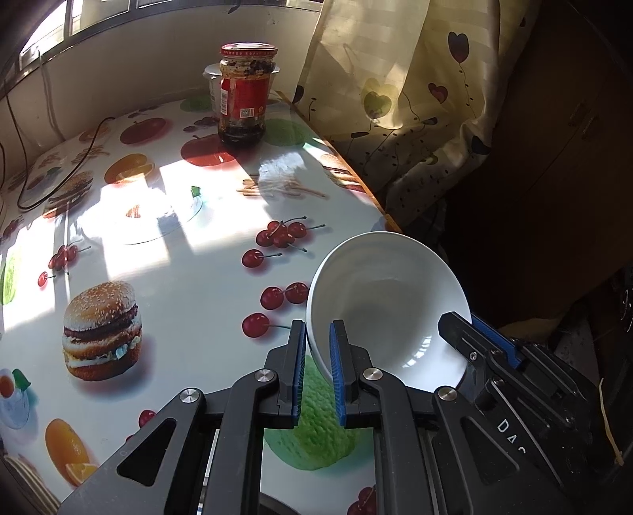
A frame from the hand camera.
For the log: distance between the surface at x=273, y=310 and the surface at x=248, y=280? Report lengths in cm.
Answer:
around 3.3cm
Which is the closer of the two, the surface at x=381, y=88 or the surface at x=273, y=310?
Answer:
the surface at x=273, y=310
The surface at x=248, y=280 and the surface at x=317, y=86: how much farther off is the second one? Report lengths in cm.
Answer:
around 16.8cm
